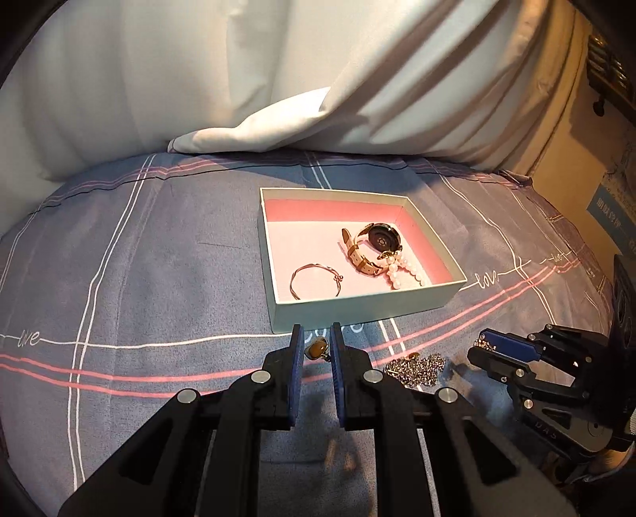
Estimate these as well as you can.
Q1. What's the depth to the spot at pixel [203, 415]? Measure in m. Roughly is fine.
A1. 0.06 metres

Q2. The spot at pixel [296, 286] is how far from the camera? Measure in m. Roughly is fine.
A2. 0.24 metres

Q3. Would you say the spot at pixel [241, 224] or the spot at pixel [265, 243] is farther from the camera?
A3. the spot at pixel [241, 224]

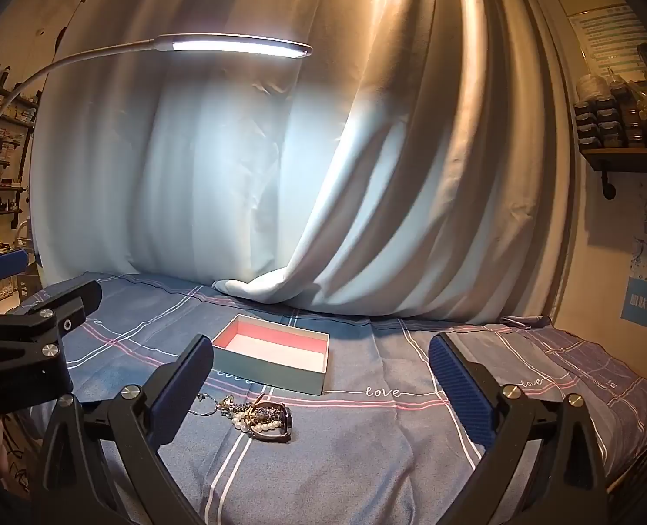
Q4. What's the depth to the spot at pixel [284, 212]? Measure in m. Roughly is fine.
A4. 0.64 metres

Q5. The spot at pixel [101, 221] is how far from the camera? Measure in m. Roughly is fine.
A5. 0.60 metres

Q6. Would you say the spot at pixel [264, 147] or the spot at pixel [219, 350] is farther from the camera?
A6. the spot at pixel [264, 147]

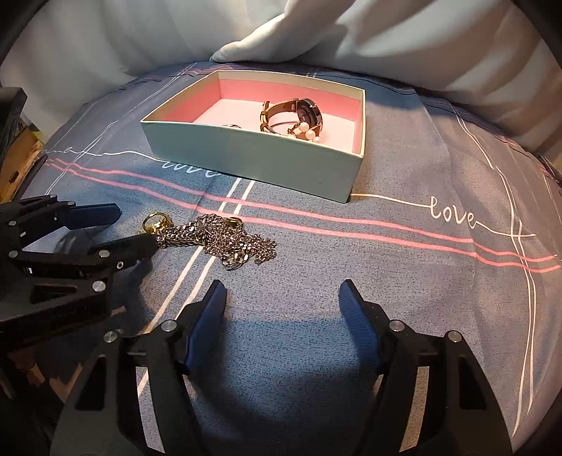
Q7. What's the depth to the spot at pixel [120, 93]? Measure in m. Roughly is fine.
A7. 0.39 metres

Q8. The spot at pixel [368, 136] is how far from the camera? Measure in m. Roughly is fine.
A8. 0.22 metres

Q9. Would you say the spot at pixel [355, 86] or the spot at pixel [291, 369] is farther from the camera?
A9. the spot at pixel [355, 86]

